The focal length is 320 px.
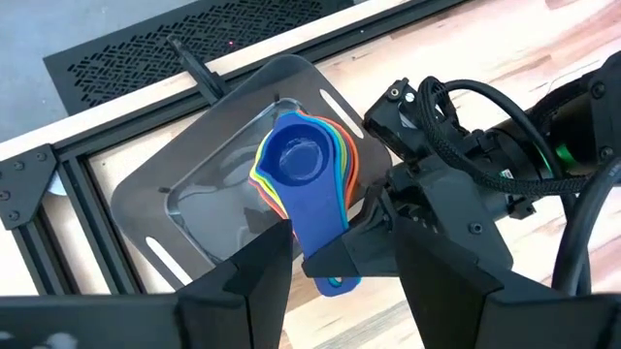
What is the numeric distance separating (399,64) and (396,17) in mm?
52

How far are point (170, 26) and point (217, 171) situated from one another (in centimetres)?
43.5

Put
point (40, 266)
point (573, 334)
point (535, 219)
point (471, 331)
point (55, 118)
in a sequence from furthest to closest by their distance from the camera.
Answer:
point (55, 118)
point (535, 219)
point (40, 266)
point (471, 331)
point (573, 334)

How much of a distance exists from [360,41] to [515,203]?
234mm

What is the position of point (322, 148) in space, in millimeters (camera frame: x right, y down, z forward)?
(7, -21, 228)

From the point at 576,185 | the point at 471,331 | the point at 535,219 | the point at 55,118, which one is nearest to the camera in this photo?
the point at 471,331

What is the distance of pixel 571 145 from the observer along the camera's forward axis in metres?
0.167

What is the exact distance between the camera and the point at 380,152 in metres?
0.333

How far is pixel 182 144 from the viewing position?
31.8 centimetres

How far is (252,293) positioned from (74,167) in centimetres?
31.6

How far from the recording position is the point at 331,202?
0.214 metres

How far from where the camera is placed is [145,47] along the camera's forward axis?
586 mm

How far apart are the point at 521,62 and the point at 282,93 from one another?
28.8 centimetres

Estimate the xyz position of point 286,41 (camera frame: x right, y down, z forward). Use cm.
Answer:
(-2.9, -14.7, 33.6)

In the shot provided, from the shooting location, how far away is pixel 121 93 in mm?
571

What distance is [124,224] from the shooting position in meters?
0.306

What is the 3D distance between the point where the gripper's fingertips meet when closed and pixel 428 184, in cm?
5.4

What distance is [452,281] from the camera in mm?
69

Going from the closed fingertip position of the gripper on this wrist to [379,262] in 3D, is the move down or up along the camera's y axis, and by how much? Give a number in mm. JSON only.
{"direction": "down", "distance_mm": 34}

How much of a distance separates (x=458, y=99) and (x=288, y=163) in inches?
9.28

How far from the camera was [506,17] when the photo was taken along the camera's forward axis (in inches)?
14.65

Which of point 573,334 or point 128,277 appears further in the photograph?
point 128,277

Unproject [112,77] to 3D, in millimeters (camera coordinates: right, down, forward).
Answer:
(-370, -185, 572)

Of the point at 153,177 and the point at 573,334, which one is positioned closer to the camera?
the point at 573,334

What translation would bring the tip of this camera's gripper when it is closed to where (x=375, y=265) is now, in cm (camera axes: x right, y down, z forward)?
(2.9, 3.6, 8.8)

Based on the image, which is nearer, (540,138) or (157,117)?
(540,138)

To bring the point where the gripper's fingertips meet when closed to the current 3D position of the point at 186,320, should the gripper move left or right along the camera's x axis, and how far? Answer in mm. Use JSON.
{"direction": "left", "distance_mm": 25}
